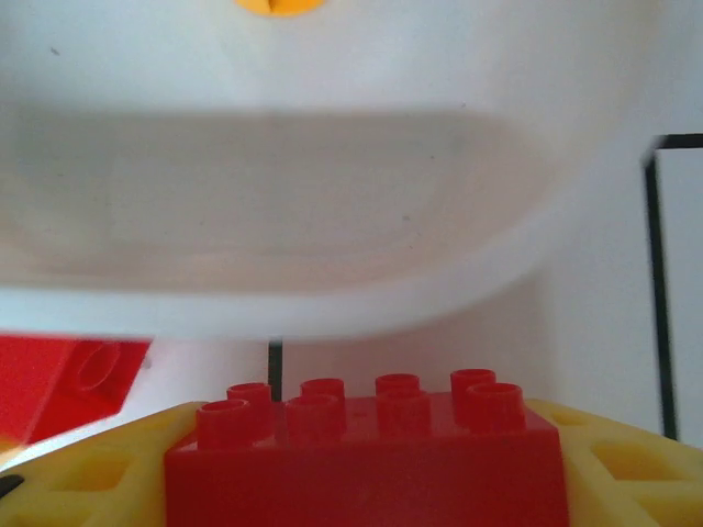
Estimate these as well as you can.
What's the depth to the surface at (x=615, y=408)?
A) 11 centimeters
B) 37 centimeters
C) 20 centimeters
A
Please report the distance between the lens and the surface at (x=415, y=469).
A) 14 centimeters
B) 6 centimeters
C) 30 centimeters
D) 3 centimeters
B
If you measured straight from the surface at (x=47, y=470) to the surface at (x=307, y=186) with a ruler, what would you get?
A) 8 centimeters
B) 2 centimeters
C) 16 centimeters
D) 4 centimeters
A
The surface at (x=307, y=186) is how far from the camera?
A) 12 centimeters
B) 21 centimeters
A
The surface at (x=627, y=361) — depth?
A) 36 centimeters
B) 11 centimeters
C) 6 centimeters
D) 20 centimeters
B
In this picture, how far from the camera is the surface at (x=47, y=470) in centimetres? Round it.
7 centimeters
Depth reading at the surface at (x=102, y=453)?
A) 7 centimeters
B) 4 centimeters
A
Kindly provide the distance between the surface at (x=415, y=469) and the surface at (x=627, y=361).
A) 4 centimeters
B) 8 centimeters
B
